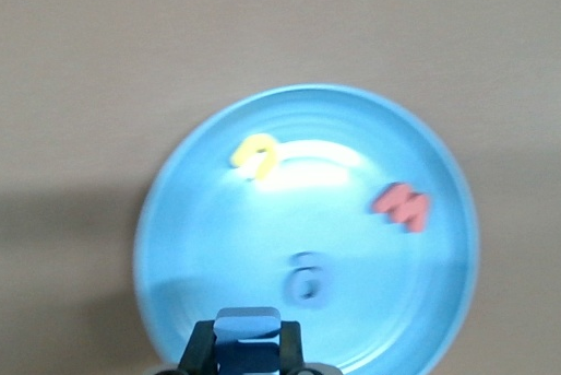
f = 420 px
Looking from the bottom of the picture upward, is the red letter @ (401,204) seen later than the chunky blue letter @ (249,362)?
yes
Pulling the red letter @ (401,204) toward the side edge of the photo it's farthest from: left or right?
left
If the yellow letter @ (260,141) had been mistakenly moved to exactly where the red letter @ (401,204) is, which way would it need to go back in the image, left or right?
left
